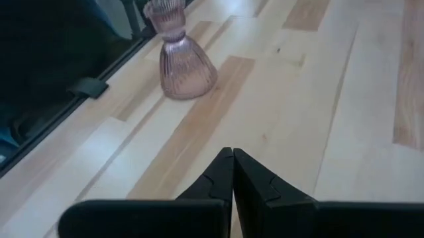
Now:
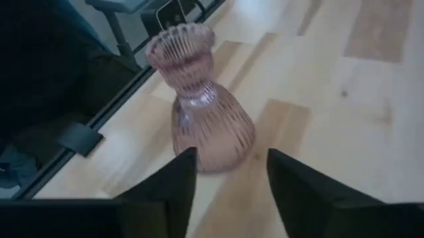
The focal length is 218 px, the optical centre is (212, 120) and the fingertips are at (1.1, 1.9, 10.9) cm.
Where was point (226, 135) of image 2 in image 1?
[197, 73]
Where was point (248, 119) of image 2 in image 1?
[212, 66]
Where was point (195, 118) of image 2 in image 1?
[175, 59]
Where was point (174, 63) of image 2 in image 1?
[162, 14]
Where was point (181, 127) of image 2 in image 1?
[166, 67]
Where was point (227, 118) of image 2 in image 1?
[198, 61]
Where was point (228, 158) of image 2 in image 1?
[198, 89]
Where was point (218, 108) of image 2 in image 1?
[192, 53]
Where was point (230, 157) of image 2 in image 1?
[199, 88]
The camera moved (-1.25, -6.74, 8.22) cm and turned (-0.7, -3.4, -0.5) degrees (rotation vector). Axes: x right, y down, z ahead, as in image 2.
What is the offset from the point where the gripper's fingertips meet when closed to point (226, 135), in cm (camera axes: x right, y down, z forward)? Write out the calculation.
Match in image 1: (197, 73)
Lens distortion: small
With the camera's turn undone = (197, 73) rotated by (0.7, 3.4, 0.5) degrees = (210, 70)
Parallax in y = 70 - 135 = -65 px
Pixels from centre = 70 - 120 = -50 px
Depth = (focal length * move down - pixels from centre * move ahead) / parallax = (218 * (-6.74) - (-50) * 8.22) / (-65) = (-1469.32 - (-411)) / (-65) = -1058.32 / (-65) = 16.3 cm
Right of the camera = (x - centre x) * depth / focal length = (226 - 212) * 16.3 / 218 = 1.0 cm
Down from the camera = (y - centre y) * depth / focal length = (135 - 120) * 16.3 / 218 = 1.1 cm
Offset = (right, down, depth) - fingertips = (1.0, 1.1, 16.3) - (1.1, 1.9, 10.9) = (-0.1, -0.8, 5.4) cm
Between the fingers? no
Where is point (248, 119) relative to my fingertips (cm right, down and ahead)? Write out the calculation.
Match in image 1: (212, 66)
Lens distortion: small
With the camera's turn undone = (212, 66) rotated by (0.7, 3.4, 0.5) degrees = (225, 63)
Parallax in y = 63 - 119 = -56 px
Pixels from centre = 63 - 120 = -57 px
Depth = (focal length * move down - pixels from centre * move ahead) / parallax = (218 * (-6.74) - (-57) * 8.22) / (-56) = (-1469.32 - (-468.54)) / (-56) = -1000.78 / (-56) = 17.9 cm
Right of the camera = (x - centre x) * depth / focal length = (248 - 212) * 17.9 / 218 = 3.0 cm
Down from the camera = (y - centre y) * depth / focal length = (119 - 120) * 17.9 / 218 = -0.1 cm
Offset = (right, down, depth) - fingertips = (3.0, -0.1, 17.9) - (1.1, 1.9, 10.9) = (1.9, -2.0, 7.0) cm
Between the fingers? no
